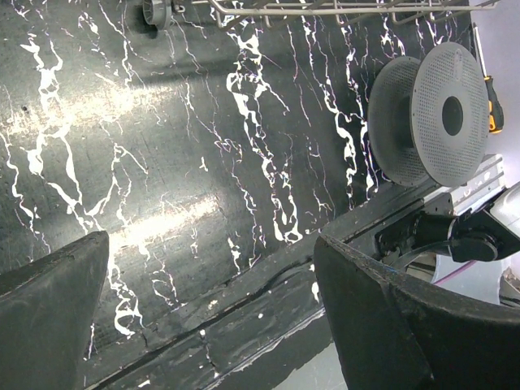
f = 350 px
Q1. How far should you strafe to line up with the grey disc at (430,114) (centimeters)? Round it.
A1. right: 29 cm

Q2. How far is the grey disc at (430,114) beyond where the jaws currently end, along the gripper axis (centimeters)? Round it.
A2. roughly 30 cm

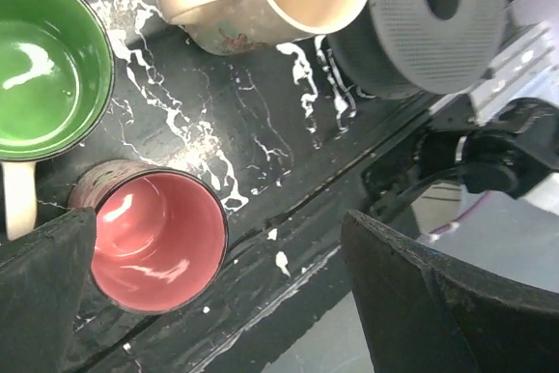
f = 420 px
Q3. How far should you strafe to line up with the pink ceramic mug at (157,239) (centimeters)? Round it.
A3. left: 5 cm

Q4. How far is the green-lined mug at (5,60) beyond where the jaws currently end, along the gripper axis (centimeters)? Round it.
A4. roughly 16 cm

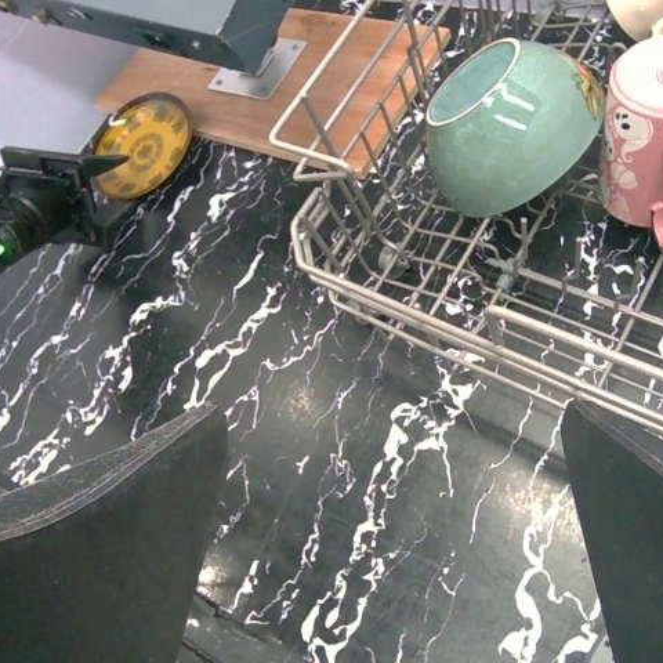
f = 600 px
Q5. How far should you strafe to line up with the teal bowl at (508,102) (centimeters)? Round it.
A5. right: 8 cm

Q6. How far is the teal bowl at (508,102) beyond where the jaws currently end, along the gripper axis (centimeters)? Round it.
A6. roughly 33 cm

